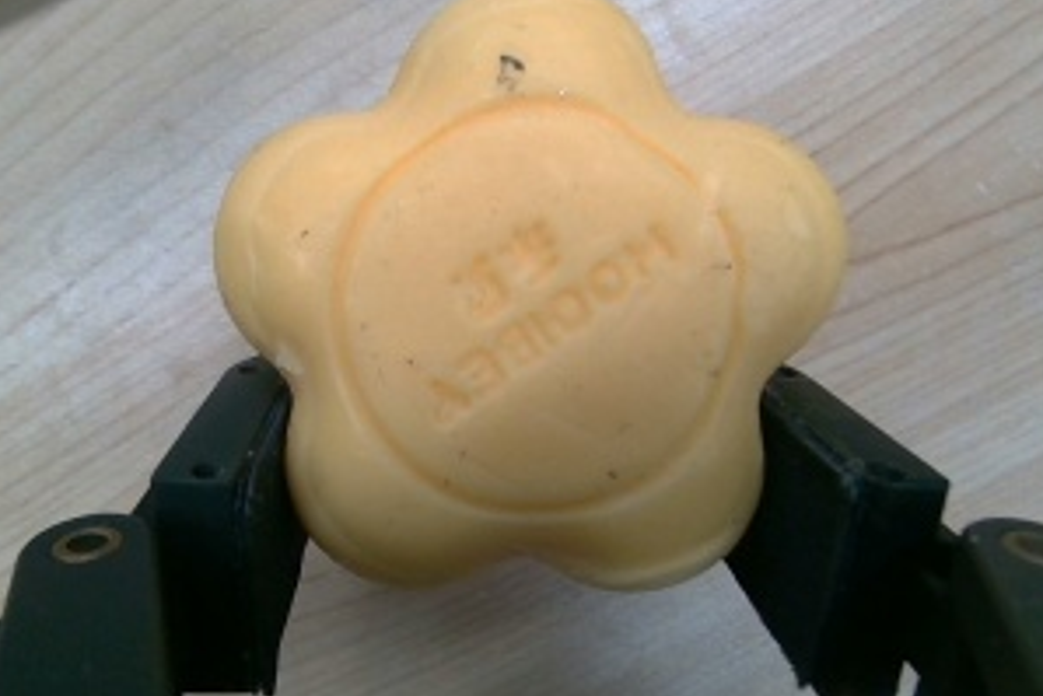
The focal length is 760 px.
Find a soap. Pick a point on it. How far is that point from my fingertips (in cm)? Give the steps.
Where the fingertips would meet: at (498, 409), depth ≈ 11.2 cm
Soap: at (530, 257), depth ≈ 6.1 cm
Ahead = object depth − fingertip depth = 6.1 − 11.2 = -5.1 cm
Right of the fingertips ≈ -0.2 cm
Down from the fingertips ≈ -1.3 cm
Distance = √(ahead² + right² + down²) = √((-5.1)² + (-0.2)² + (-1.3)²) = 5.3 cm
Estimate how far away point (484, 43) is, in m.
0.064
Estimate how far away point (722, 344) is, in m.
0.065
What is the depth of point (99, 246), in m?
0.127
